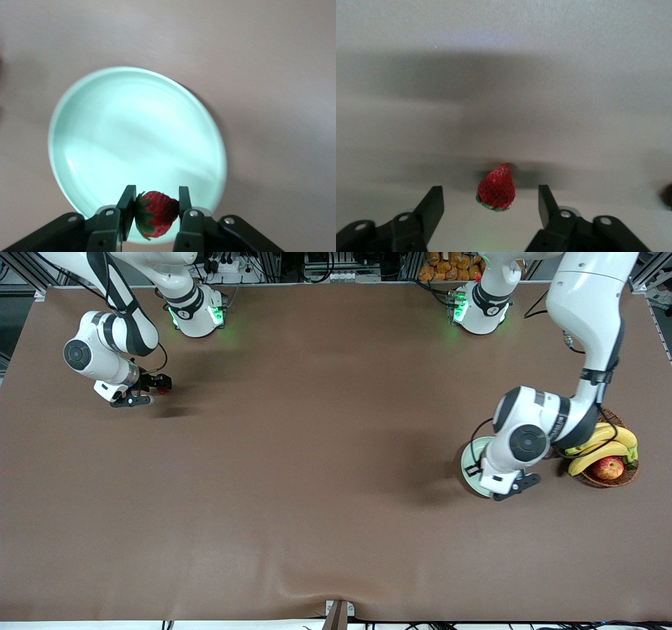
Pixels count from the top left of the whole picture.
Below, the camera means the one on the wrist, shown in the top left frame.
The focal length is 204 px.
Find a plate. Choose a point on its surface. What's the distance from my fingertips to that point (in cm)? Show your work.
Where the fingertips would meet: at (156, 205), depth ≈ 16.4 cm
Plate: at (105, 136), depth ≈ 24.4 cm
Ahead = object depth − fingertip depth = 24.4 − 16.4 = 8.0 cm
Right of the fingertips ≈ -6.6 cm
Down from the fingertips ≈ -5.2 cm
Total distance = √(ahead² + right² + down²) = √(8.0² + (-6.6)² + (-5.2)²) = 11.6 cm
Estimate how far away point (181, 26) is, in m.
0.204
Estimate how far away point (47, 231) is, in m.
0.098
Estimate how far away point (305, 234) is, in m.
0.223
